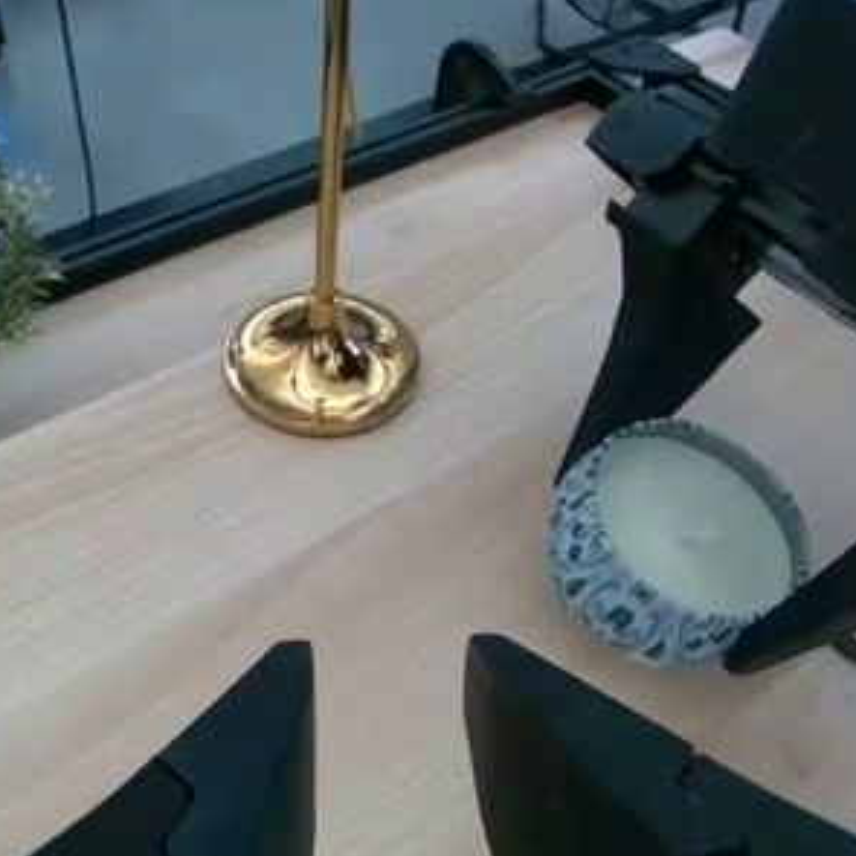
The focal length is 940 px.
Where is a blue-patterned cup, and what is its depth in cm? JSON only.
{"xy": [645, 483], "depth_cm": 24.8}
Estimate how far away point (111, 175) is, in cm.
211.7
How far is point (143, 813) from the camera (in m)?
0.066
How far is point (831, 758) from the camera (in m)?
0.391
